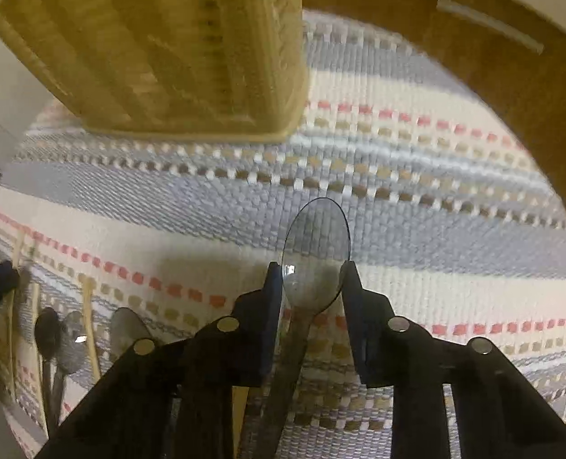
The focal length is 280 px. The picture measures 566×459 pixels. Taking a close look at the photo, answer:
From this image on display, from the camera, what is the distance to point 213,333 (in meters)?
0.08

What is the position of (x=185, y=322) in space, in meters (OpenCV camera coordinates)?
(-0.051, 0.048, 0.132)

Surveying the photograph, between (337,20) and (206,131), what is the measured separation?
0.458 feet

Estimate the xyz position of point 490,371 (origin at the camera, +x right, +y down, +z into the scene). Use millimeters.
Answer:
(57, 43, 55)

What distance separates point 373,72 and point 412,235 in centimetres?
10.8

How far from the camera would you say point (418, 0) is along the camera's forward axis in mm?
176

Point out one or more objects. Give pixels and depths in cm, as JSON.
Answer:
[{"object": "holder", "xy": [170, 25], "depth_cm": 7.1}, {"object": "translucent grey spoon", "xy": [315, 237], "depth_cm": 13.5}]

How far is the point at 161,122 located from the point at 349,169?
0.356ft

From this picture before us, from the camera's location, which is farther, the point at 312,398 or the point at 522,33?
the point at 522,33

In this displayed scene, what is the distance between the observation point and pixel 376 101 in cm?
14.8

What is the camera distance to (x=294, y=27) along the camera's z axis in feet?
0.29

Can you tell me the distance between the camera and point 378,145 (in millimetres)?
141

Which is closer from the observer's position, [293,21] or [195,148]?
[293,21]

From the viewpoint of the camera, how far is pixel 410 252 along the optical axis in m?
0.13

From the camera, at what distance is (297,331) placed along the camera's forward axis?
4.97 inches

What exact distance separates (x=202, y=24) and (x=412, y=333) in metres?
0.12

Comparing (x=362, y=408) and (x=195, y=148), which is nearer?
(x=362, y=408)

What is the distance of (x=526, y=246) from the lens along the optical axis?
11.8cm
